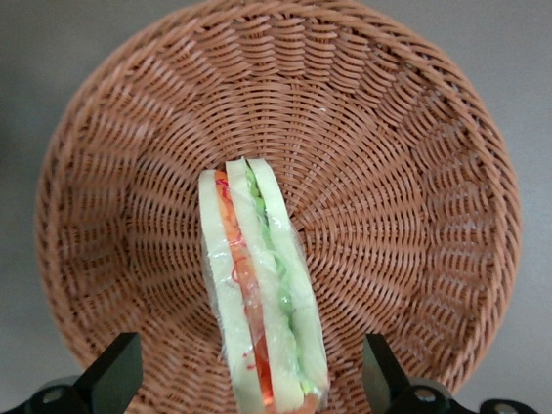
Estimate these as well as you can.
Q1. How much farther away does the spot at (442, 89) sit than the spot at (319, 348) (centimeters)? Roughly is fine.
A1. 4 centimetres

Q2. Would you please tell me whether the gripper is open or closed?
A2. It is open.

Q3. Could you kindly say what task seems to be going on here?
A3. The gripper seems to be either picking up a wrapped sandwich from a basket or placing it there.

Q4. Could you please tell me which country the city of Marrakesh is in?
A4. Marrakesh is in Morocco.

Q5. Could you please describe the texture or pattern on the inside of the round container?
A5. It has a woven pattern of brown strands radiating out from the centre.

